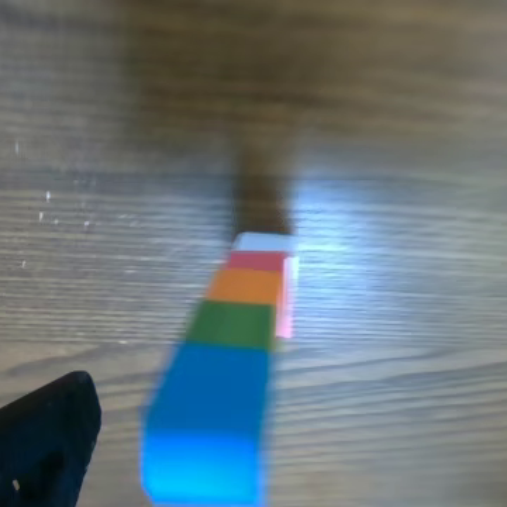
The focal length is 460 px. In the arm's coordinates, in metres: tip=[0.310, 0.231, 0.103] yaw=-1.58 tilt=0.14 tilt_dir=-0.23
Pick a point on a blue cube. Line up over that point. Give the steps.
Blue cube: at (206, 414)
Where the gripper would land: (316, 229)
Offset right in the picture ≈ -0.026 m
Offset up in the picture ≈ -0.006 m
Picture right, in the arm's axes = (cos(yaw), sin(yaw)) = (cos(-1.58), sin(-1.58)) = (-0.009, -1.000)
Picture up, in the arm's axes = (-sin(yaw), cos(yaw)) = (1.000, -0.009)
Move = offset right × picture right + offset up × picture up = -0.026 × (-0.009, -1.000) + (-0.006) × (1.000, -0.009) = (-0.006, 0.026) m
Target = tip + move = (0.310, 0.231) + (-0.006, 0.026) = (0.304, 0.257) m
Distance to move = √((-0.006)² + 0.026²) = 0.027 m
Lined up to begin with (within 0.02 m)? 0.027 ≥ 0.02, so no
